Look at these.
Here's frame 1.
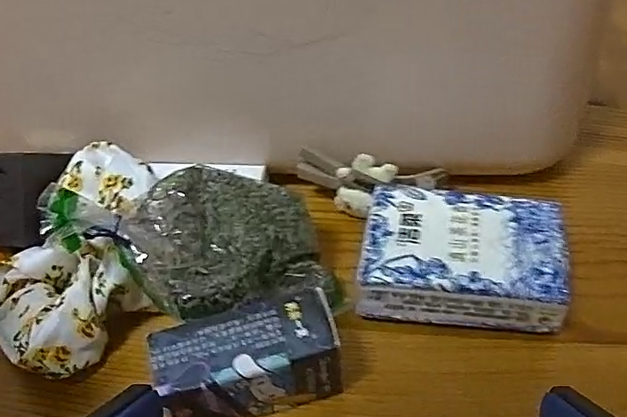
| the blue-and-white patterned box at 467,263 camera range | 19.2 cm |
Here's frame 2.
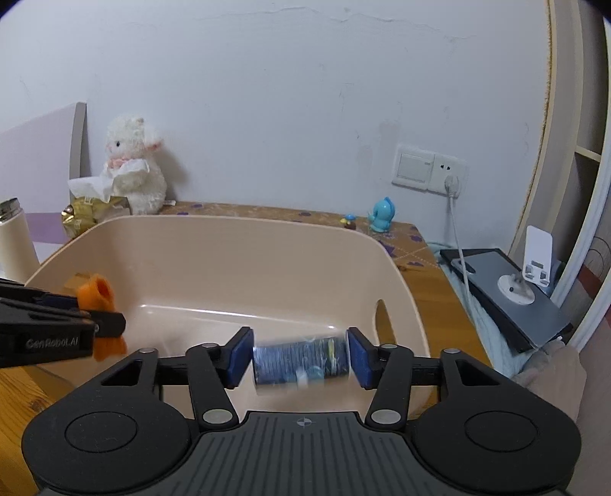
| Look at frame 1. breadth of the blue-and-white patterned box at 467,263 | 6.3 cm |
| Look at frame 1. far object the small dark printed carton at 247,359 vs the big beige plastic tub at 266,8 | the big beige plastic tub |
